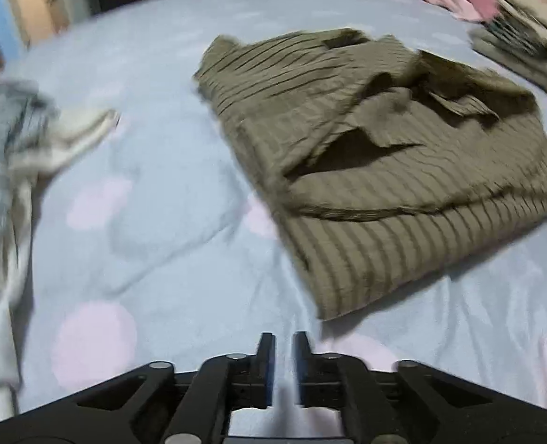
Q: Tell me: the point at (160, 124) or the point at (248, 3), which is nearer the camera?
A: point at (160, 124)
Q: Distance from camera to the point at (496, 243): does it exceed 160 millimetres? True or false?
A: True
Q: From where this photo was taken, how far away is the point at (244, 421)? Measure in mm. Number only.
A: 175
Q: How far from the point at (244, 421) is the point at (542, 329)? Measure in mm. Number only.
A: 216
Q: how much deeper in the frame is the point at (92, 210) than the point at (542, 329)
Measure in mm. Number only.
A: 110
